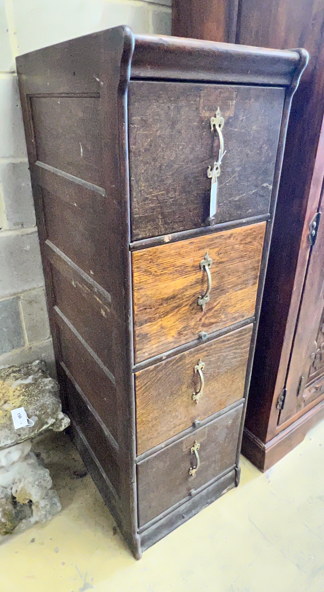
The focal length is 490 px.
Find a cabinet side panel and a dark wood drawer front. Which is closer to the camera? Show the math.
Cabinet side panel: pixel (88, 244), depth ≈ 116.1 cm
Dark wood drawer front: pixel (196, 148), depth ≈ 101.1 cm
Comparison: 101.1 < 116.1
Answer: dark wood drawer front
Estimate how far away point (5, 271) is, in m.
1.510
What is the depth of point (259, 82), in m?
1.042
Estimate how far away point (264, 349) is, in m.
1.572
